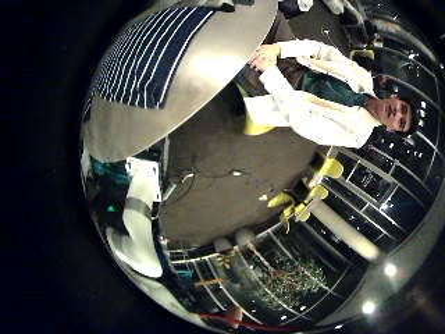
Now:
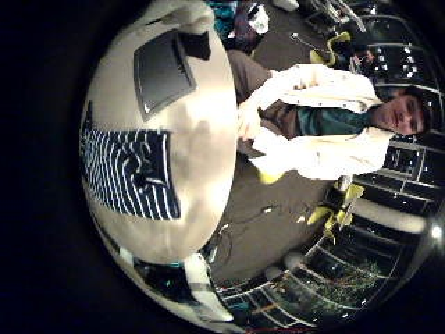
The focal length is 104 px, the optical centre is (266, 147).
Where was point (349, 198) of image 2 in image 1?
[313, 196]
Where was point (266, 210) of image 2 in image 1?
[235, 173]
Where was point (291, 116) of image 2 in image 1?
[298, 74]
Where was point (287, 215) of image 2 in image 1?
[252, 187]
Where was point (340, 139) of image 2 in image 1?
[334, 105]
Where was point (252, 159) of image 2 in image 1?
[248, 99]
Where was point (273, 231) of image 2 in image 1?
[234, 199]
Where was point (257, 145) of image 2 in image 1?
[264, 78]
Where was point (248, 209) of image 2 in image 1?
[219, 165]
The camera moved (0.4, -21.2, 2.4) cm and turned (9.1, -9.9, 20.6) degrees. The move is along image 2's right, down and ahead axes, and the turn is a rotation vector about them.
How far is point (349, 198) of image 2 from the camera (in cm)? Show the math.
Match in image 1: (313, 196)
Lens distortion: too large to triangulate
Depth ~ 216.8 cm
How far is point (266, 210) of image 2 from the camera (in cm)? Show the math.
Match in image 1: (235, 173)
Lens distortion: too large to triangulate
Depth ~ 125.3 cm
